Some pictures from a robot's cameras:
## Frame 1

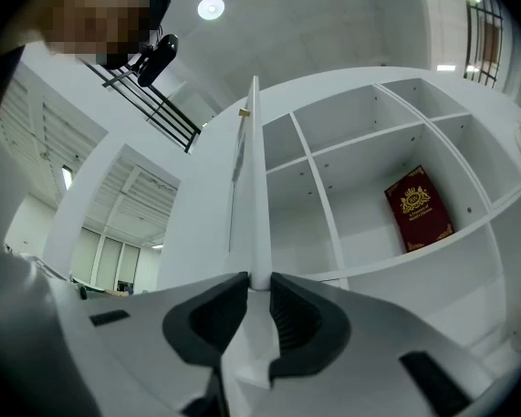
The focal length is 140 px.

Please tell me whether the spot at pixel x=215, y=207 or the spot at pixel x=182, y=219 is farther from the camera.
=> The spot at pixel x=182, y=219.
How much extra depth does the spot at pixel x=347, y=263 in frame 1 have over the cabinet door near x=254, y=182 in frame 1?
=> Just about 27.8 cm.
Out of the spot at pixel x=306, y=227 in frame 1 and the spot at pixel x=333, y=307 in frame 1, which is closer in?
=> The spot at pixel x=333, y=307 in frame 1 is in front.
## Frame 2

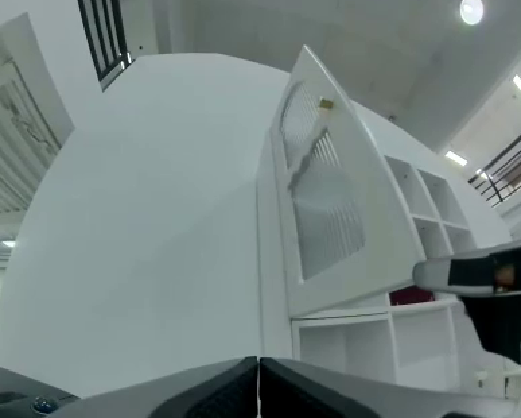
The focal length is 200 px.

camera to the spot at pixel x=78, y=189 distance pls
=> I'd say 79.1 cm.
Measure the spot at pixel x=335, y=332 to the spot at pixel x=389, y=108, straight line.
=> Close to 653.6 cm.
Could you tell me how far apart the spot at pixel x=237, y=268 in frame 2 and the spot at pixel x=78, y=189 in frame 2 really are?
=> Roughly 85.0 cm in a straight line.
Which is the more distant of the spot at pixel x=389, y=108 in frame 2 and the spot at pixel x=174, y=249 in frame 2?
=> My answer is the spot at pixel x=389, y=108 in frame 2.
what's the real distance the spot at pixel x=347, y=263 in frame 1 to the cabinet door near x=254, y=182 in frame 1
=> 47.4 cm or so.
